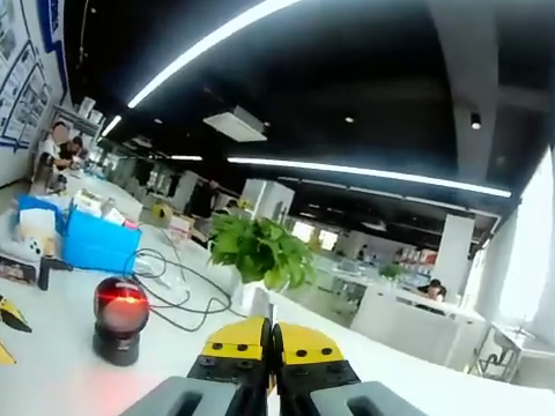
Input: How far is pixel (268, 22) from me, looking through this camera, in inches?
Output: Around 73.6 in.
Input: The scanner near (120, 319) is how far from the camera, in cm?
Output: Its depth is about 27.2 cm.
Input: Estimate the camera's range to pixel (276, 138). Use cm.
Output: Roughly 428.1 cm from the viewpoint.
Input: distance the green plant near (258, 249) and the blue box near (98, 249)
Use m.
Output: Estimated: 0.473 m.
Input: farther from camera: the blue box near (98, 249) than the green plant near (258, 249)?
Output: No
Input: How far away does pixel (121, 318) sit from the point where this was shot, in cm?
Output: Looks like 27.3 cm.
